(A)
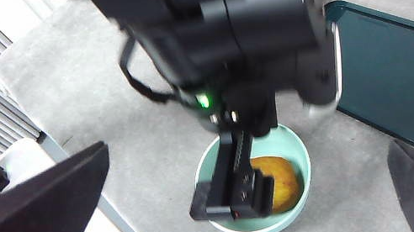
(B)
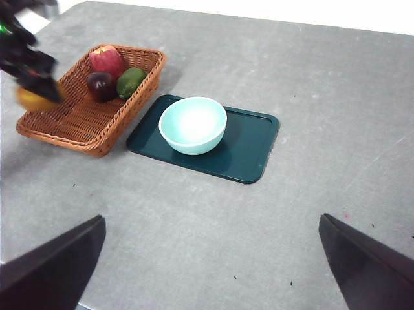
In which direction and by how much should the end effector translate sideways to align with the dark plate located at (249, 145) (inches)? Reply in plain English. The lateral offset of the dark plate located at (249, 145) from the gripper fingertips is 2.7 inches to the right.
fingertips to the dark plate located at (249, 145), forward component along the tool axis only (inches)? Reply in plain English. The gripper's remaining advance to be level with the dark plate located at (249, 145) is 15.8 inches.
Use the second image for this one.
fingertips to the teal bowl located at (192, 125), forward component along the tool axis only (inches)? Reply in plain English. For the fingertips to be even with the teal bowl located at (192, 125), the arm must advance 17.1 inches.
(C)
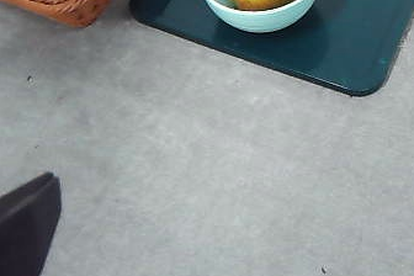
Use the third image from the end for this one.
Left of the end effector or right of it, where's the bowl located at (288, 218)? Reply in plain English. To bring the tool in line with the bowl located at (288, 218), nudge it right.
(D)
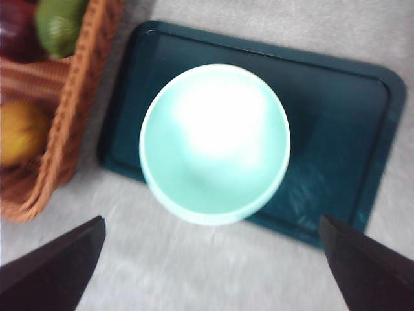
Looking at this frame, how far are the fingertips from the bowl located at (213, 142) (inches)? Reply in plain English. The bowl located at (213, 142) lies roughly 6.2 inches from the fingertips.
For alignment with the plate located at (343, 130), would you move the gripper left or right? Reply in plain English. The plate located at (343, 130) is positioned to the gripper's right.
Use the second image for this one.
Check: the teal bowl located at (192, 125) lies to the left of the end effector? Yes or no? yes
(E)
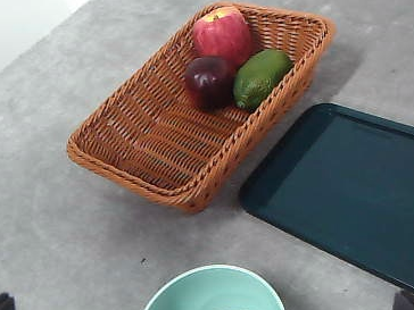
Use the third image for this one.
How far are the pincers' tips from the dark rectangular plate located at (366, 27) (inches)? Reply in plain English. From the fingertips, the distance to the dark rectangular plate located at (366, 27) comes to 16.4 inches.
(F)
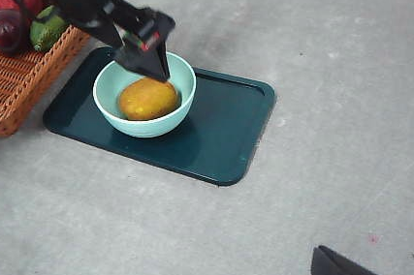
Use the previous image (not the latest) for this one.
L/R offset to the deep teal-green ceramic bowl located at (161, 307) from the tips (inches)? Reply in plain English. The lateral move that lines the hand up with the deep teal-green ceramic bowl located at (161, 307) is 1.4 inches to the left.
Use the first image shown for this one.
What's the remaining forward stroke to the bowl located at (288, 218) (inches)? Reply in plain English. Ignoring sideways offset, the bowl located at (288, 218) is ahead of the fingertips along the gripper's axis by 6.9 inches.
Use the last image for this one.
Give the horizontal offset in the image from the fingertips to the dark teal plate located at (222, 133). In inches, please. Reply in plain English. Relative to the jaws, the side-to-side position of the dark teal plate located at (222, 133) is 3.4 inches to the right.
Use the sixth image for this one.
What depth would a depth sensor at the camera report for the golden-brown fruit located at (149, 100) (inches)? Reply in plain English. The camera sees the golden-brown fruit located at (149, 100) at a depth of 19.9 inches.
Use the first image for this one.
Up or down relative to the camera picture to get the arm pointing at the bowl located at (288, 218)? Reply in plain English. From the wrist cam's viewpoint, getting the tool on the bowl located at (288, 218) means going down.
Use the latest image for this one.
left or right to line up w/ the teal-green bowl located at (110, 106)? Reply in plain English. To grasp the teal-green bowl located at (110, 106), the jaws have to slide left.
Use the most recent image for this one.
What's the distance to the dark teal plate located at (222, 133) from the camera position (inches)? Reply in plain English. The distance from the camera to the dark teal plate located at (222, 133) is 20.6 inches.
